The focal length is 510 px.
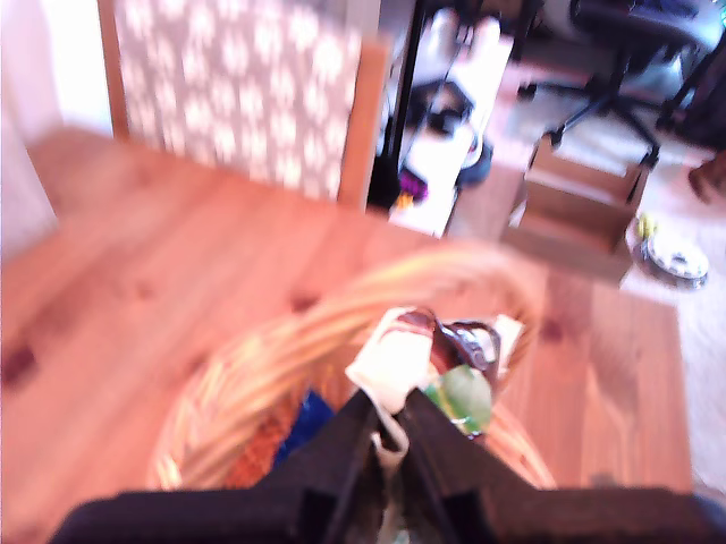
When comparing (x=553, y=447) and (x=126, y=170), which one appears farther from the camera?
(x=126, y=170)

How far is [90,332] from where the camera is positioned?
45.0 centimetres

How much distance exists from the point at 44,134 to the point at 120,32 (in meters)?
0.16

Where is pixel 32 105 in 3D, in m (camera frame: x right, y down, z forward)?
(-0.395, -0.201, 0.600)

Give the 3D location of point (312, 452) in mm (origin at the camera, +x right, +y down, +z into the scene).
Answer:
(-10, 31, 91)

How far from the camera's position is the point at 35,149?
0.63 meters

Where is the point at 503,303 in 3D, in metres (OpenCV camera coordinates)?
(0.135, 0.025, 0.523)

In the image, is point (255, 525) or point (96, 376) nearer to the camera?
point (255, 525)

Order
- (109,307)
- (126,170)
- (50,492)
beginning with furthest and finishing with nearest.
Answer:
1. (126,170)
2. (109,307)
3. (50,492)

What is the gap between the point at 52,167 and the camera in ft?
1.99

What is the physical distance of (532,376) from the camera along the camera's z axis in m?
0.46

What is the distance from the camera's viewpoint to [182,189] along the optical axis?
60.2cm

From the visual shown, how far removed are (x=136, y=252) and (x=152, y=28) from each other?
27.6 cm

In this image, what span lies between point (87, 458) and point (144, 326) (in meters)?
0.12

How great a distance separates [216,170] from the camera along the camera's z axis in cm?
63.5

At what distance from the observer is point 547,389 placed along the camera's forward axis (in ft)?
1.49

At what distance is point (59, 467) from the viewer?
1.202 feet

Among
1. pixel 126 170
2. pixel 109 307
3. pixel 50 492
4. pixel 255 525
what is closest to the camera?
pixel 255 525

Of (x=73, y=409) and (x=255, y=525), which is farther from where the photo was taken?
(x=73, y=409)

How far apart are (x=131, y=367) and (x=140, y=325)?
0.148 feet

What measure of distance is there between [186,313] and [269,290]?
0.08m

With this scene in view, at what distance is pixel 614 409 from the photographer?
44.7 cm

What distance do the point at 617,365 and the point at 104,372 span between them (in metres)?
0.45
